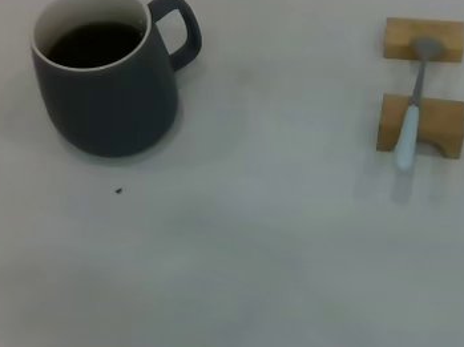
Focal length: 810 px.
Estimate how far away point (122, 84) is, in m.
0.534
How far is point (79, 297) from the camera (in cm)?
53.6
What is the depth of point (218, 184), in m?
0.582
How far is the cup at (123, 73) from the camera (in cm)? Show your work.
True size ≈ 10.0 cm
Endpoints: (34, 67), (176, 78)
Apparent size = √((176 − 34)² + (78 − 67)²) = 142 px
Depth = focal length × true size / apparent size = 810 × 10.0 / 142 = 57.0 cm
